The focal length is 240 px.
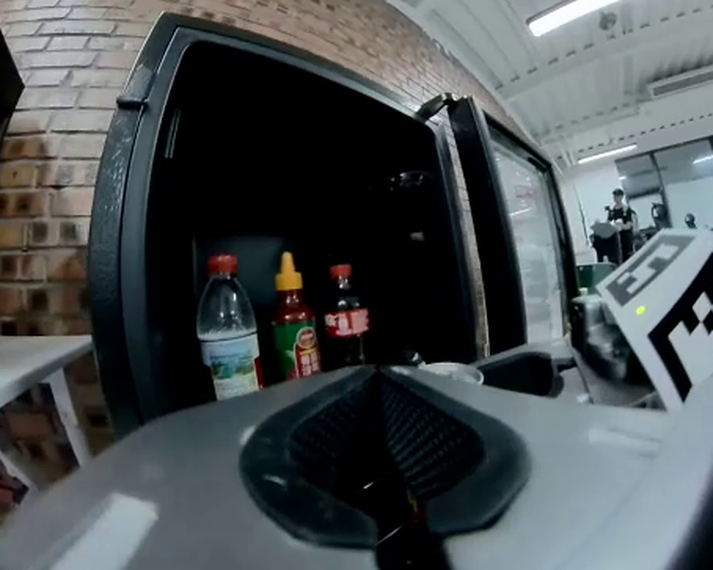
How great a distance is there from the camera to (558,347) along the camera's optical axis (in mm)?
139

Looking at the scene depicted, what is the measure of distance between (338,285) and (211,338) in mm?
167

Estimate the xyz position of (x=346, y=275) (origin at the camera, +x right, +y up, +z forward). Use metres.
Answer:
(-0.014, 0.013, 0.325)

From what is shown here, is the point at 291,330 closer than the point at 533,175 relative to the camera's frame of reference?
Yes

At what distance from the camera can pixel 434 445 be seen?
0.248 ft

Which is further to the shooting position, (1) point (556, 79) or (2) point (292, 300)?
(1) point (556, 79)

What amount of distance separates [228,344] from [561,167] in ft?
16.593

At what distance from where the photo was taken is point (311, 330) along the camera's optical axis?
0.274m

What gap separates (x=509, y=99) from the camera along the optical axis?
78.22 inches

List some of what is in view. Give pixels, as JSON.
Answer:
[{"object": "fridge", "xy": [123, 217]}]

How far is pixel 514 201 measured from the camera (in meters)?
0.349

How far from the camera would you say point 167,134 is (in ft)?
0.443

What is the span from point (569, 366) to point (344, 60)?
3.459 feet

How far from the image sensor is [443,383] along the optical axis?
0.088m

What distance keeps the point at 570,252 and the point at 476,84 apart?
6.575 ft

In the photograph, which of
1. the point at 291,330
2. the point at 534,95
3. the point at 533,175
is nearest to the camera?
the point at 291,330

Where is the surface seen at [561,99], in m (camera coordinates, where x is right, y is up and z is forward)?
(2.729, 2.370, 1.937)

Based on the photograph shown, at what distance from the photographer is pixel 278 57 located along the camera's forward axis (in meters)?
0.158
